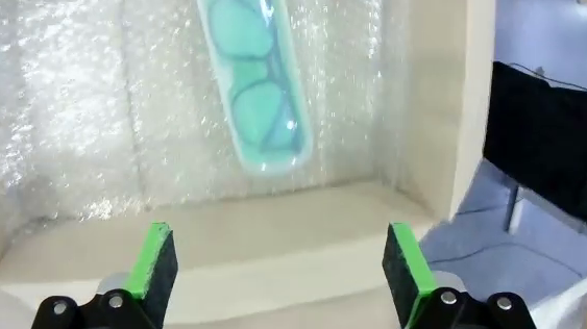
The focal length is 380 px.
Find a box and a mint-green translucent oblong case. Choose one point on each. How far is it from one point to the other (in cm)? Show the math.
Box: pixel (279, 280), depth ≈ 27.7 cm
Mint-green translucent oblong case: pixel (245, 19), depth ≈ 26.0 cm
Gap across the image ≈ 19.7 cm
Depth gap = 27.7 - 26.0 = 1.7 cm
Distance = sqrt(gap across the image^2 + depth gap^2) = sqrt(19.7^2 + 1.7^2) = 19.8 cm
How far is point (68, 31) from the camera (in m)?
0.24
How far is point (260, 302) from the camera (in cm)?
31.3
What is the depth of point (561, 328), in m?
0.67
